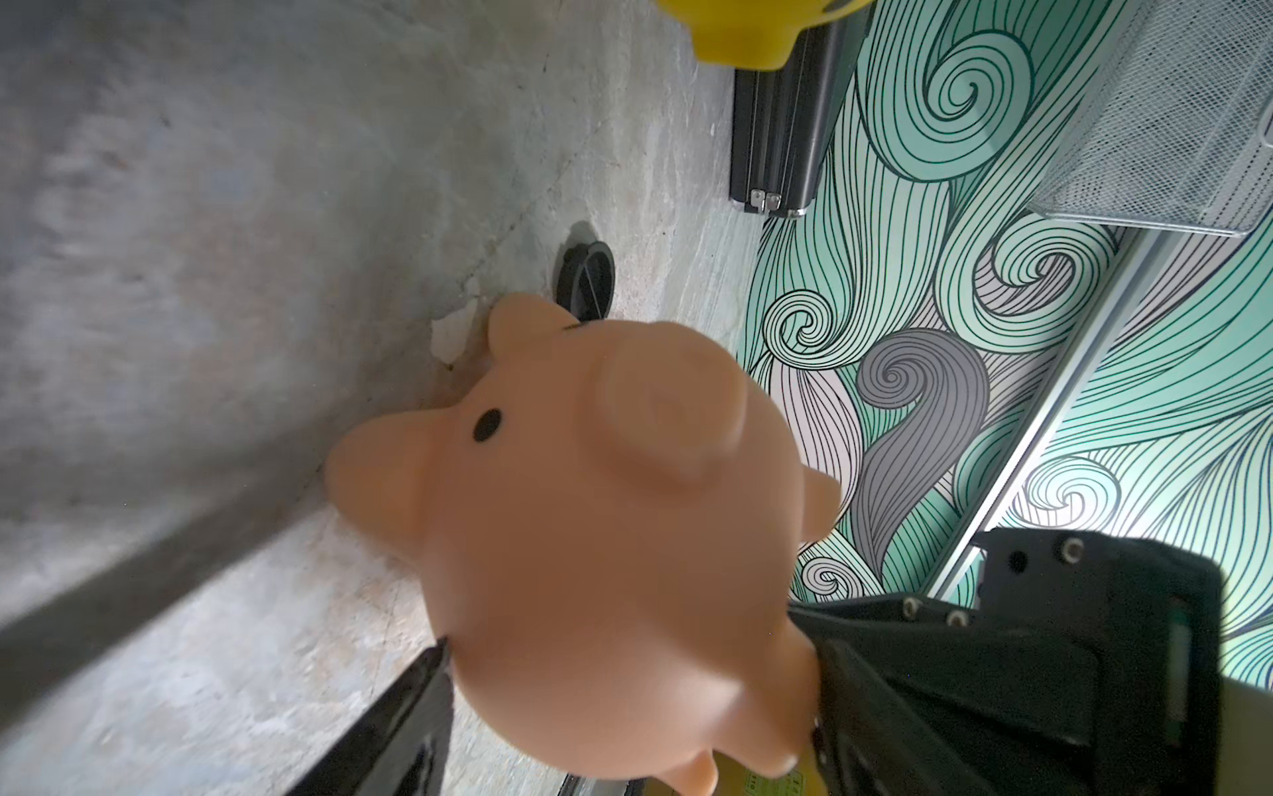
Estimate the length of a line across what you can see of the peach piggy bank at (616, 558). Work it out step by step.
Actual size: about 8.6 cm
Endpoints: (464, 693), (780, 415)
Size in pixels = sqrt((780 - 464)^2 + (693 - 415)^2) = 421 px
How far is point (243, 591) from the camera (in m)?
0.09
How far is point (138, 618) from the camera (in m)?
0.07
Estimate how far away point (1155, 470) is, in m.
0.58
